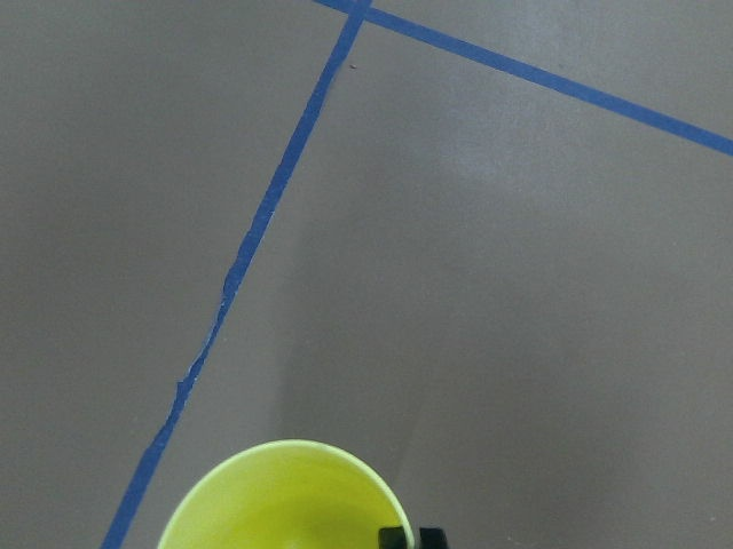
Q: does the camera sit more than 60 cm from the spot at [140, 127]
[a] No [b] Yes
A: a
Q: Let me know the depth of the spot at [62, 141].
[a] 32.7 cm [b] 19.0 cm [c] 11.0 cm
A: a
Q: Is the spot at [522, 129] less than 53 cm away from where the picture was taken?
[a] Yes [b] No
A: a
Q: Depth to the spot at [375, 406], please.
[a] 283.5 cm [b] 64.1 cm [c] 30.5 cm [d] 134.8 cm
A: c
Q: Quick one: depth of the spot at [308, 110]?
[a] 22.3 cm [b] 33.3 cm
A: b
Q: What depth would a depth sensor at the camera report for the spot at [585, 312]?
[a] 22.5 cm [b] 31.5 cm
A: b
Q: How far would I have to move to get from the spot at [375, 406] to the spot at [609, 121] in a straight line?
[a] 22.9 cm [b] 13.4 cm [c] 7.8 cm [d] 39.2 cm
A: a
